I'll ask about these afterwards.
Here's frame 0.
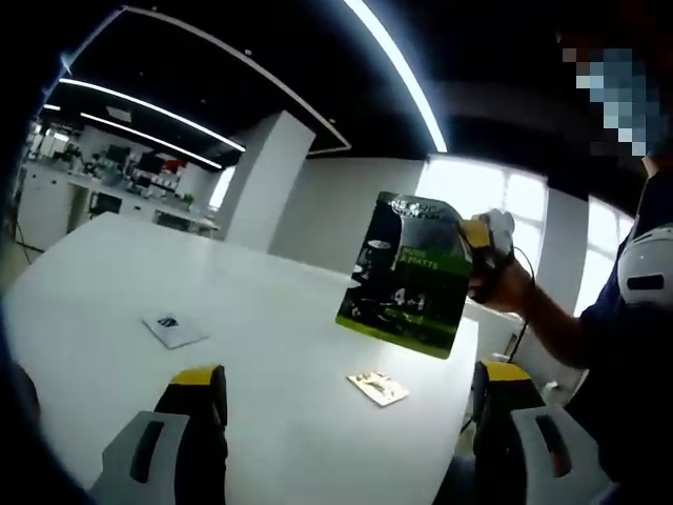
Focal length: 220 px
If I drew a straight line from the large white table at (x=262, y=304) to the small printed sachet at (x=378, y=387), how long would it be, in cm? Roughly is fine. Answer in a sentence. I'd say 26 cm.
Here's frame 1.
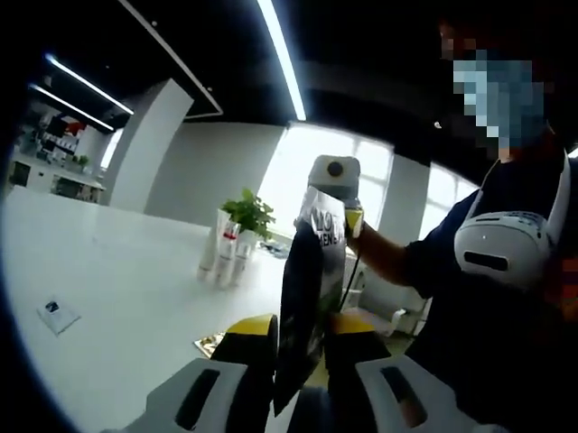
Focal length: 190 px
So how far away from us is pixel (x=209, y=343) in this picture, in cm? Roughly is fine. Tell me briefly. Maybe 21 cm.
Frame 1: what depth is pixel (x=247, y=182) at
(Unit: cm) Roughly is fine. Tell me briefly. Depth: 263 cm.
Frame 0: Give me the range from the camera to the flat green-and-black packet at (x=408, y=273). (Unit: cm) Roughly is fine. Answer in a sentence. The depth is 19 cm.
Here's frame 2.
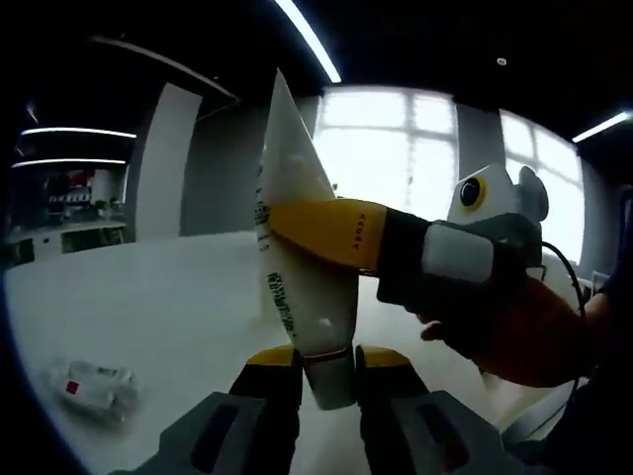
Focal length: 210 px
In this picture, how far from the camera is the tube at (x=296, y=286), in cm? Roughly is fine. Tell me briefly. 8 cm.
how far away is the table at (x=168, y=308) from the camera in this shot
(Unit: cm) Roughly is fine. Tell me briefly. Somewhere near 26 cm.
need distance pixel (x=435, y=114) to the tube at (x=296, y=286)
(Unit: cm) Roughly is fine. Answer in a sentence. My estimate is 270 cm.
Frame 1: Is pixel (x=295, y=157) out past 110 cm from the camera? yes
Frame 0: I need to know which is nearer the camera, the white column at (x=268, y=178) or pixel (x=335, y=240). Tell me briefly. The white column at (x=268, y=178), it seems.
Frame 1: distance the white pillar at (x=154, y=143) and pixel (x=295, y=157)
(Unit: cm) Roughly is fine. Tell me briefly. 217 cm
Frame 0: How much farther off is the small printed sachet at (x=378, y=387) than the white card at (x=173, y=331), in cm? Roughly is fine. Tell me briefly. Around 6 cm deeper.
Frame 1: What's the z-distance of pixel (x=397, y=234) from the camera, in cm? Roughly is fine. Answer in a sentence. Its depth is about 234 cm.
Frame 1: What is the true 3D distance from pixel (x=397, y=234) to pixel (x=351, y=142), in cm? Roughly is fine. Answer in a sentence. It's about 149 cm.
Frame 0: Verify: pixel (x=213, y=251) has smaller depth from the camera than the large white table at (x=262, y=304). no
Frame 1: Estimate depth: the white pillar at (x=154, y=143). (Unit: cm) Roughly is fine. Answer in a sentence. The depth is 200 cm.
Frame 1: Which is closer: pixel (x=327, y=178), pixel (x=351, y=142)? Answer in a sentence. It looks like pixel (x=327, y=178) is nearer.
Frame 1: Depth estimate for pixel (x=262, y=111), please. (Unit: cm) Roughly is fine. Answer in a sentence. Pixel (x=262, y=111) sits about 278 cm away.
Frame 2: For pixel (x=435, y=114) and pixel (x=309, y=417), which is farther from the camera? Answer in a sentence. Pixel (x=435, y=114) is deeper.
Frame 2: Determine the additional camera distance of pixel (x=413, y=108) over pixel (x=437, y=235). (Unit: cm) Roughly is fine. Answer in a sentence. Pixel (x=413, y=108) is farther by 183 cm.
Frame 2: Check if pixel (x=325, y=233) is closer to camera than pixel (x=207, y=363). yes
